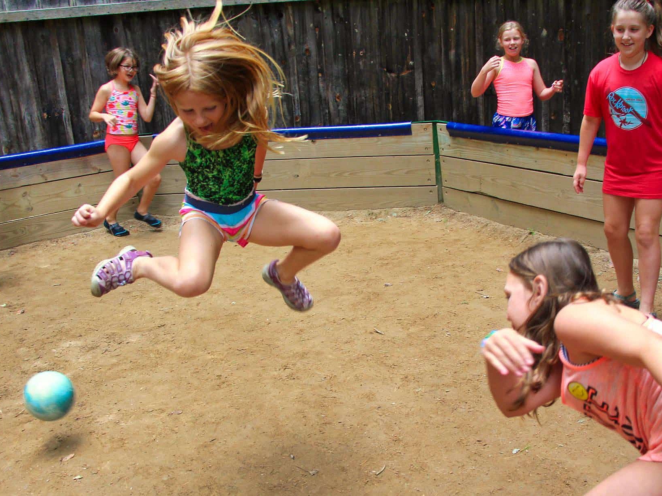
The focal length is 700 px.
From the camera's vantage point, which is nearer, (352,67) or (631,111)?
(631,111)

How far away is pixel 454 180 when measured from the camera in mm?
6536

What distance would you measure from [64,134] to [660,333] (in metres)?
6.92

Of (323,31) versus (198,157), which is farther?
(323,31)

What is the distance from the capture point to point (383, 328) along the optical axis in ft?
14.1

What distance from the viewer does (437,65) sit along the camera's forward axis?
6.99 meters

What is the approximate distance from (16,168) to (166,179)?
1424 millimetres

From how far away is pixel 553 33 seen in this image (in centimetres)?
646

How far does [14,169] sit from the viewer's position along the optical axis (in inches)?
257

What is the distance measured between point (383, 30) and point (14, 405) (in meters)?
4.95

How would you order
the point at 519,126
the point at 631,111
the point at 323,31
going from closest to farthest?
the point at 631,111 → the point at 519,126 → the point at 323,31

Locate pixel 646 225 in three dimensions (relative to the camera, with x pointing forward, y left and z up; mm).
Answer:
(3798, -1741, 127)

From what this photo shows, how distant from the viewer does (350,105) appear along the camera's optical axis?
7.30 m

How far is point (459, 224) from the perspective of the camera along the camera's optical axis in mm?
6255

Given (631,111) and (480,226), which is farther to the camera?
(480,226)

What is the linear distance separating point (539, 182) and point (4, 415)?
4.12 m

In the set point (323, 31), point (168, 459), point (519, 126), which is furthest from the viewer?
point (323, 31)

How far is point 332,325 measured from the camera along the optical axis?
443 centimetres

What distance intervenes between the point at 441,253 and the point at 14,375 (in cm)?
316

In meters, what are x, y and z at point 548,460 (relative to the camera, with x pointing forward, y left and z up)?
(2.91, -0.92, -0.90)

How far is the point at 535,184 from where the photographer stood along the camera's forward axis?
5621mm

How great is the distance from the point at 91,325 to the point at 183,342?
808mm

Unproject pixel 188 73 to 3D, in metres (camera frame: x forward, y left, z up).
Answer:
(2.87, 0.58, 0.71)
